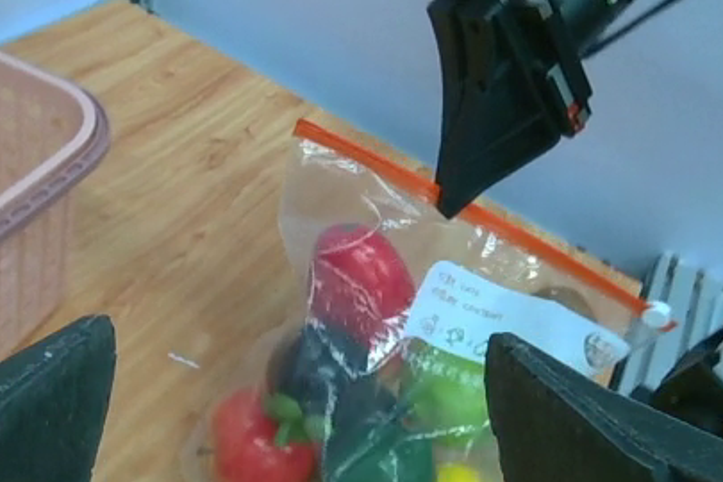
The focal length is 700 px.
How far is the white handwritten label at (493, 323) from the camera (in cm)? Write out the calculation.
True size ≈ 12.2 cm
Edge pixels: (416, 294), (606, 366)
Size in the image = √((606 − 416)² + (366 − 294)²) = 203 px
Depth = focal length × true size / size in the image = 700 × 12.2 / 203 = 42.1 cm
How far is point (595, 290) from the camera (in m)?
0.418
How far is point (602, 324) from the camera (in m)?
0.416
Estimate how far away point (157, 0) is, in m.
0.940
